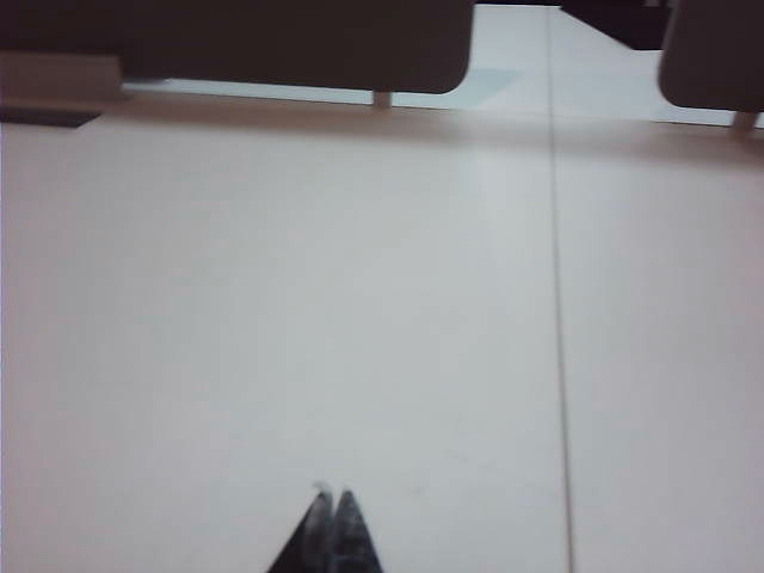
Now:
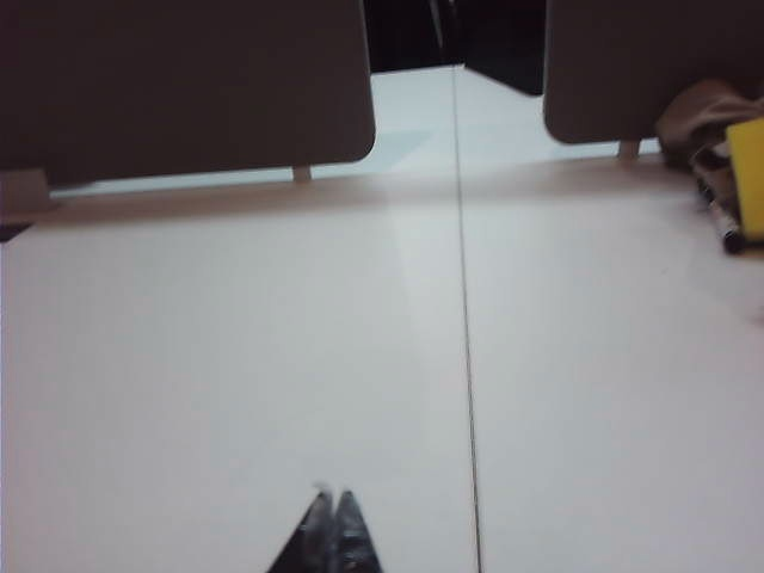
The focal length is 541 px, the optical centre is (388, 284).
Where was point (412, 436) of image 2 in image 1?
[494, 396]
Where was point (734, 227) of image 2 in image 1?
out of view
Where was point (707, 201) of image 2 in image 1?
out of view
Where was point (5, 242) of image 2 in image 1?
[72, 129]
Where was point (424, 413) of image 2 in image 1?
[507, 374]
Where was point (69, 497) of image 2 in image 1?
[134, 399]
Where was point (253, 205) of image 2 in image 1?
[328, 126]
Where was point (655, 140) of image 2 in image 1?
out of view
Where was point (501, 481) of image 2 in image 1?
[592, 461]
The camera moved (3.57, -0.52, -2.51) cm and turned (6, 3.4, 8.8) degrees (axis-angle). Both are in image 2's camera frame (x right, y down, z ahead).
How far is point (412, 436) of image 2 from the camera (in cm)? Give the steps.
Same point in image 1: (494, 396)
Lens distortion: small
Without the rotation = (494, 396) rotated by (-6, -3.4, -8.8) degrees = (484, 439)
Parallax in x = 484 - 412 = 72 px
Pixels from centre = 484 - 388 = 96 px
Depth = (focal length * move right - pixels from centre * move ahead) / parallax = (541 * 3.57 - 96 * (-2.51)) / 72 = (1931.37 - (-240.96)) / 72 = 2172.33 / 72 = 30.2 cm
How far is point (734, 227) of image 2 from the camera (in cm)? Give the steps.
Same point in image 1: out of view, so can't triangulate
Estimated depth ≈ 44.4 cm
